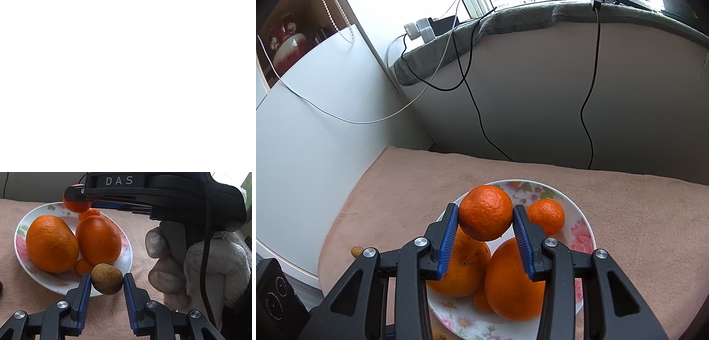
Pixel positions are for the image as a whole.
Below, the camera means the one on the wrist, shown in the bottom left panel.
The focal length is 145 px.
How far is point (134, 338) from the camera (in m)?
0.155
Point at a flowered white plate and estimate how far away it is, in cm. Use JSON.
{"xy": [22, 234], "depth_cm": 17.7}
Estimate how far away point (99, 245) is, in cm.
18.1
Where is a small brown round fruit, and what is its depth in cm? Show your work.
Position in the image: (107, 279)
Opposite edges: (102, 294), (111, 265)
Size in the image = sqrt((111 - 102)^2 + (294 - 265)^2) = 30 px
Real size: about 2.6 cm
Depth = focal length * real size / size in the image = 145 * 2.6 / 30 = 12.6 cm
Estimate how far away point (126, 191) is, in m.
0.086
